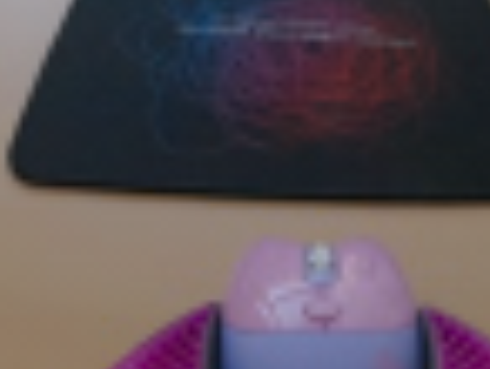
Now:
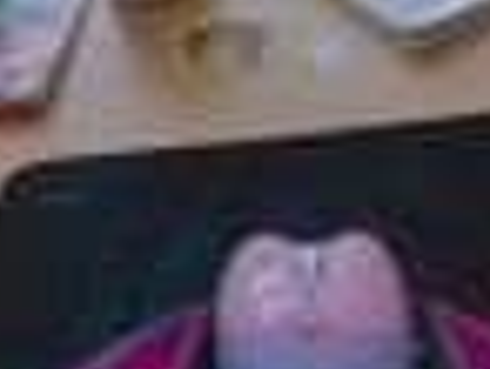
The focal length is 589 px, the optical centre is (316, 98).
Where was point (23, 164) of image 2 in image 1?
out of view
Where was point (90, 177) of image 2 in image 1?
out of view
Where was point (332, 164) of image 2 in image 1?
out of view
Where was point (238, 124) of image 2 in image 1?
out of view
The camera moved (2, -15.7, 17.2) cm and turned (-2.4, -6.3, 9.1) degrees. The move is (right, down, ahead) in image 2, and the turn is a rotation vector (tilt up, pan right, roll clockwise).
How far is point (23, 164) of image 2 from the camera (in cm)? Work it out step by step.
Match in image 1: out of view, so can't triangulate
Depth by eye ≈ 27.9 cm
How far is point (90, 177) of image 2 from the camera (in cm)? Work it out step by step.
Match in image 1: out of view, so can't triangulate
Depth by eye ≈ 26.6 cm
